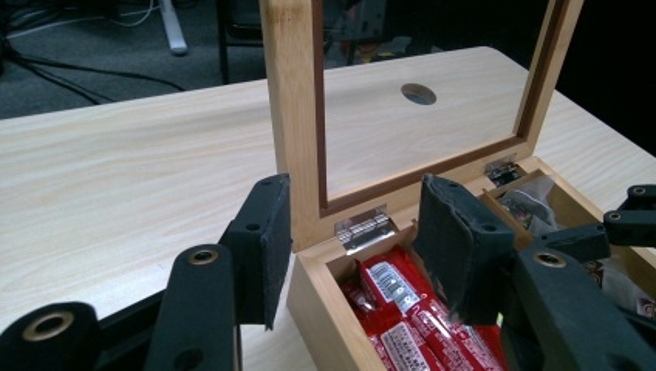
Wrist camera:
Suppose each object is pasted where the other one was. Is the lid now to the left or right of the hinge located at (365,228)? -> left
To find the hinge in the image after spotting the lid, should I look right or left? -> left
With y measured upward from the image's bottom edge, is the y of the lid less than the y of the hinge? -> no
